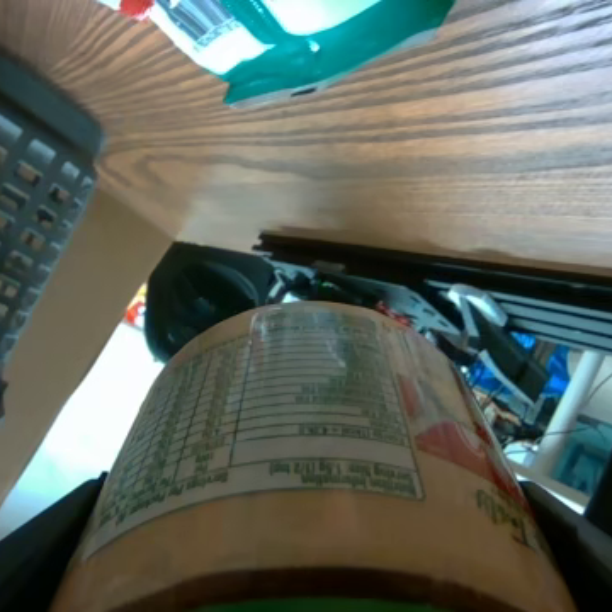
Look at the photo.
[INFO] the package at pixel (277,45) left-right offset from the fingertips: 1.4 cm to the left.
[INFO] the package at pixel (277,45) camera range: 20.4 cm.
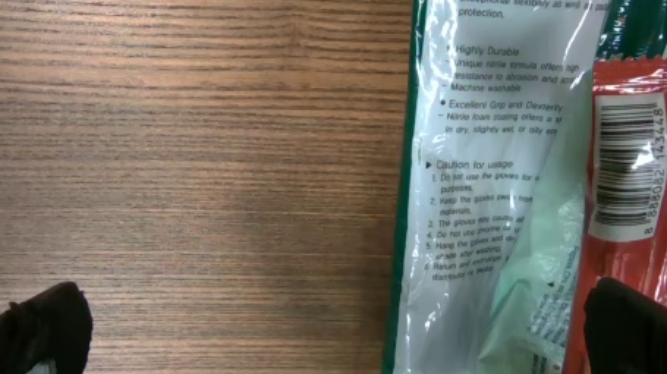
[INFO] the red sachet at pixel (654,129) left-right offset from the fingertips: 6.6 cm to the right.
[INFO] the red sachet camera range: 9.7 cm.
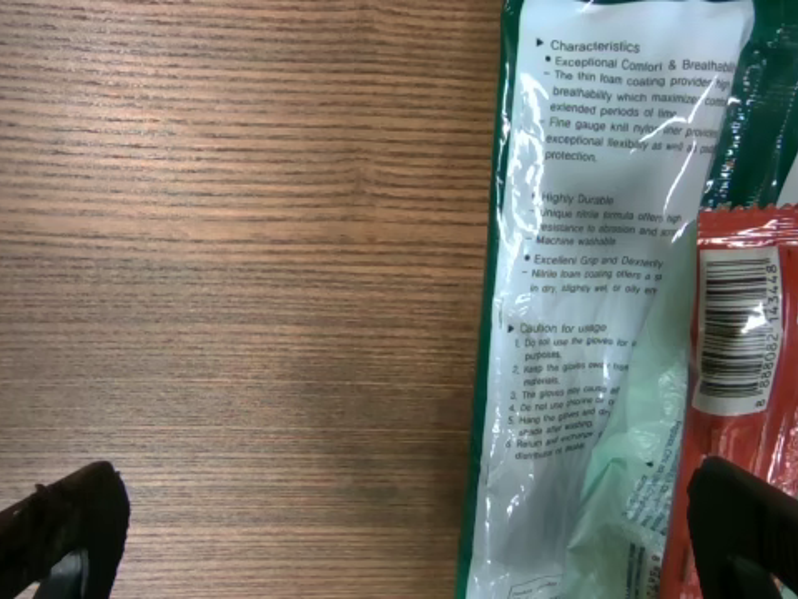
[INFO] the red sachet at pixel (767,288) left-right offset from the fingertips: 6.6 cm to the right.
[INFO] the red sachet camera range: 9.7 cm.
